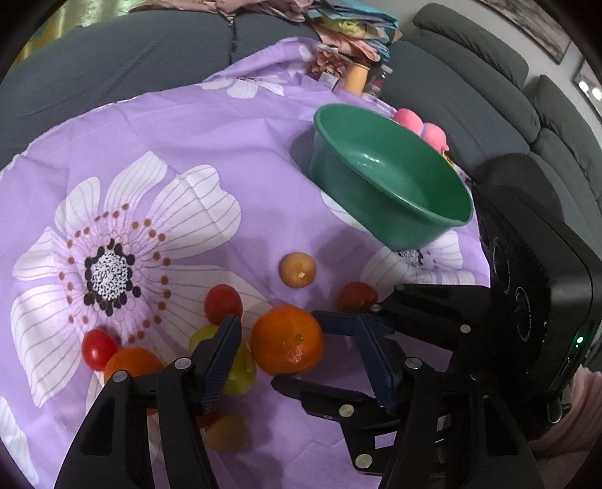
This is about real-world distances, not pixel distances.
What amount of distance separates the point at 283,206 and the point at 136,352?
156mm

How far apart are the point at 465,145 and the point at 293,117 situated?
604mm

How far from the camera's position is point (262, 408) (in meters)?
0.123

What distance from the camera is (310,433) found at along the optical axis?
4.68 inches

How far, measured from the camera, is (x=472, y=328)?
0.329 ft

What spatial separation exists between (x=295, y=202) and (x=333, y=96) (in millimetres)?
368

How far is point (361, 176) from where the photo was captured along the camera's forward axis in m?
0.161

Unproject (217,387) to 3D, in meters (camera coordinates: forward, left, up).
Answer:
(0.076, 0.032, -0.050)

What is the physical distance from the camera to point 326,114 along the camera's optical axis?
0.224m

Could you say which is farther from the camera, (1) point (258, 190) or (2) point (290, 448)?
(1) point (258, 190)

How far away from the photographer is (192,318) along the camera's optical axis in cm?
14.3

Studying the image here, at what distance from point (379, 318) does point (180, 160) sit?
21.7 cm

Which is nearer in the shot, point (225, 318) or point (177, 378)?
point (177, 378)

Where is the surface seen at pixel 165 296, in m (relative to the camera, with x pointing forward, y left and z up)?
(0.141, 0.094, -0.026)

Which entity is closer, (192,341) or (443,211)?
(192,341)

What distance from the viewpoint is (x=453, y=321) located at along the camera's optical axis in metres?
0.116

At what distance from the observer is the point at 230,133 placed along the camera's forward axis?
247 mm

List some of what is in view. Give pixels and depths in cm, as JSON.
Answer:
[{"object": "green plastic bowl", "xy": [433, 226], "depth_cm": 16.8}, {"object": "round glossy orange mandarin", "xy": [287, 340], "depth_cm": 12.0}]
